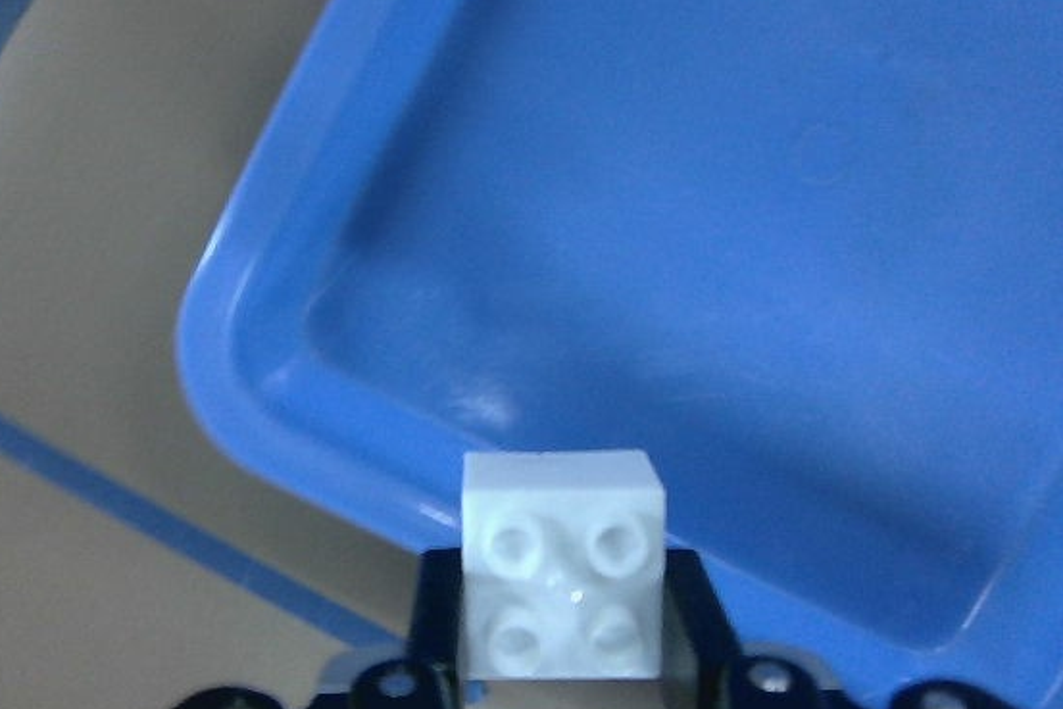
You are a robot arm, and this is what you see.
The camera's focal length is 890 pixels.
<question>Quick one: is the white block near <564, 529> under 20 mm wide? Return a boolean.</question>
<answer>false</answer>
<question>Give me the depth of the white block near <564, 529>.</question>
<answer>14.2 cm</answer>
